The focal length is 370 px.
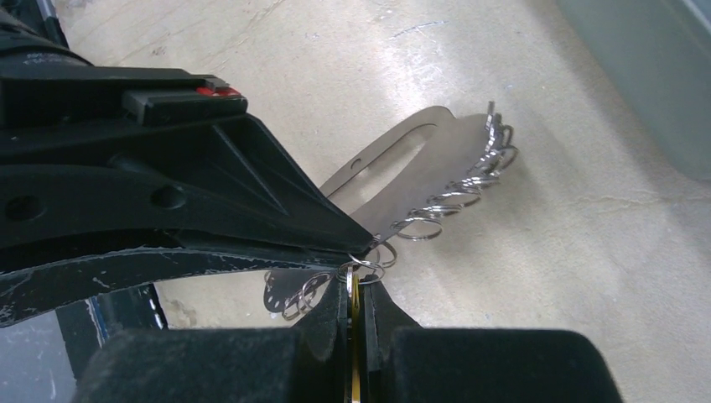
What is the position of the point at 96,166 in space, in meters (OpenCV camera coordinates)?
(-0.072, -0.011, 0.098)

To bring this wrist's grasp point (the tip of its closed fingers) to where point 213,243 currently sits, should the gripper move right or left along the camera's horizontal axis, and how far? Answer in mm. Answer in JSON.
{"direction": "left", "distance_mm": 51}

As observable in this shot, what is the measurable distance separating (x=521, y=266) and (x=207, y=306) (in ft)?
0.719

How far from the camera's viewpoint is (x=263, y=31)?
259 millimetres

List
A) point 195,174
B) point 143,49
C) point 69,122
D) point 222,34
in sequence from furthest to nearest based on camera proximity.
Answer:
point 143,49, point 222,34, point 195,174, point 69,122

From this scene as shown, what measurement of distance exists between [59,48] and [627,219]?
0.257 meters

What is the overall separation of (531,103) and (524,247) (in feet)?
0.252

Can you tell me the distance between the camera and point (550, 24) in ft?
0.627

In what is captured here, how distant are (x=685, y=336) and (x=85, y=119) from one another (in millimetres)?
261

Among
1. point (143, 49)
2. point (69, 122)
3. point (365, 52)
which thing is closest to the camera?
point (69, 122)

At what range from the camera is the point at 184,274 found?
13.0 cm

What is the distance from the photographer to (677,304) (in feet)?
0.552

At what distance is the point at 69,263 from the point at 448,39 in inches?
8.11

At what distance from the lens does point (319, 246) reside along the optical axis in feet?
0.465

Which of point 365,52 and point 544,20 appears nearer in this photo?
point 544,20

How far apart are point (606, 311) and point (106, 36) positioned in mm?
430

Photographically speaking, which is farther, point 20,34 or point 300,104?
point 300,104

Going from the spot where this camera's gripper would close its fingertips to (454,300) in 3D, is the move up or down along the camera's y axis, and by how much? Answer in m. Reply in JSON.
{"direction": "down", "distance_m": 0.027}

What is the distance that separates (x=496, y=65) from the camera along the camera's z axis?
0.201 m

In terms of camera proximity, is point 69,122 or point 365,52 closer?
point 69,122

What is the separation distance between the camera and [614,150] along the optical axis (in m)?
0.179

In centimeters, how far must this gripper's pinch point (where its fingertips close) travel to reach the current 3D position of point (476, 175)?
6.4

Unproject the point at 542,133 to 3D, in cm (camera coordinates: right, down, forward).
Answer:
(9.5, -3.8, 19.1)

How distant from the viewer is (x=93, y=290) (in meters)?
0.115

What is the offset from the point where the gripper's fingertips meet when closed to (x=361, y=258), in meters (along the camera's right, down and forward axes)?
(0.002, -0.004, 0.008)

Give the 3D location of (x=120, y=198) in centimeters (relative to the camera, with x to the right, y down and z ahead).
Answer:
(-6.9, -0.2, 10.3)

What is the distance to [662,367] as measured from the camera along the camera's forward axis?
169 millimetres
